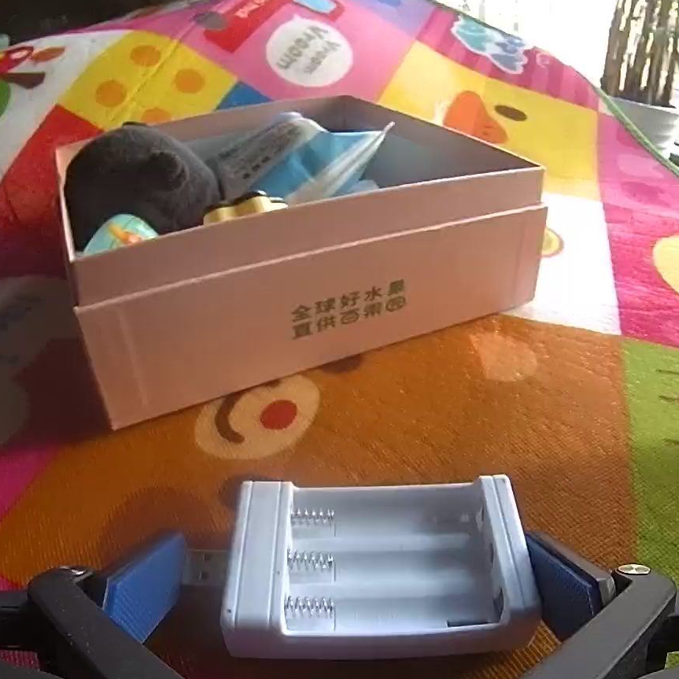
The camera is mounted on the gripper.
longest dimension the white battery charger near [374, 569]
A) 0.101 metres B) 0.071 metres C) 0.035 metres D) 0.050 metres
B)
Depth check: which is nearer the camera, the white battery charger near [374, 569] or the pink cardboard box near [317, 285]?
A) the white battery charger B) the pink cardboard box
A)
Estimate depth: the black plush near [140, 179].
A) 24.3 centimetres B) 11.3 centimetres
A)
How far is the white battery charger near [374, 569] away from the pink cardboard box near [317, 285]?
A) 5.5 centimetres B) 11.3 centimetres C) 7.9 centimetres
B)
